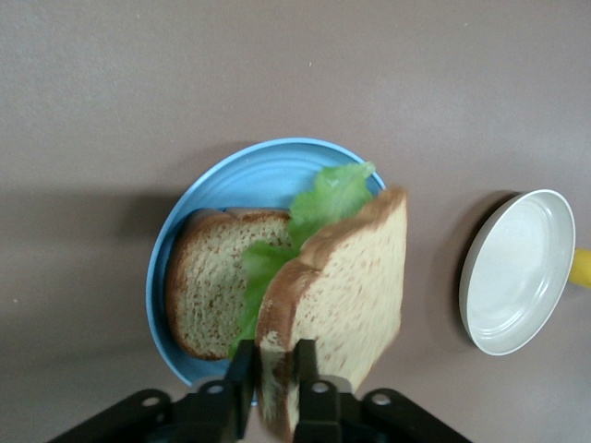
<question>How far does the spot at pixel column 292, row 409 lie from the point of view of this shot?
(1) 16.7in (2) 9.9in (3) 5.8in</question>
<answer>3</answer>
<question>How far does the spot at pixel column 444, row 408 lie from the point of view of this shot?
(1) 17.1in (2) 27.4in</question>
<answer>1</answer>
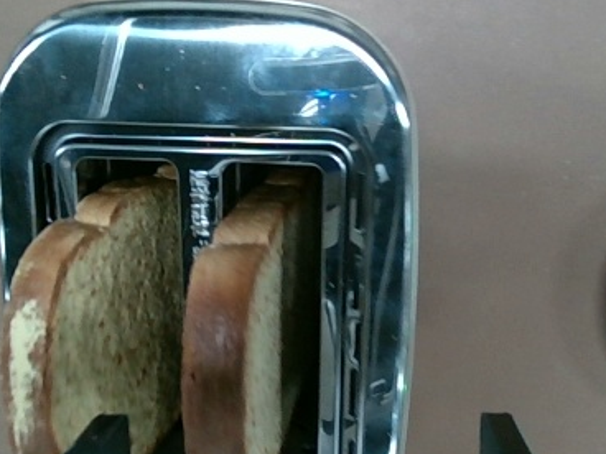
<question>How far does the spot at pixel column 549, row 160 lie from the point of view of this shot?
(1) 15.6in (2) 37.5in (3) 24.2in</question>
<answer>1</answer>
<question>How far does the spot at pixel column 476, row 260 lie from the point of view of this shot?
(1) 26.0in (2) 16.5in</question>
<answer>2</answer>
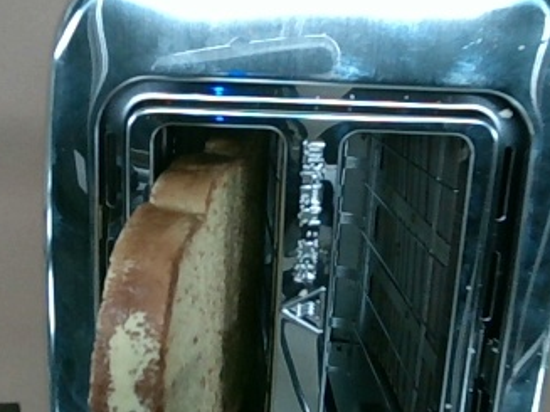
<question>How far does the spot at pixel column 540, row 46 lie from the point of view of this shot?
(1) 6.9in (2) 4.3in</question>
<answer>1</answer>
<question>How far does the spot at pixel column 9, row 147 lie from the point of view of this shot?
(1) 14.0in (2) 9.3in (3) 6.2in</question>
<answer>1</answer>
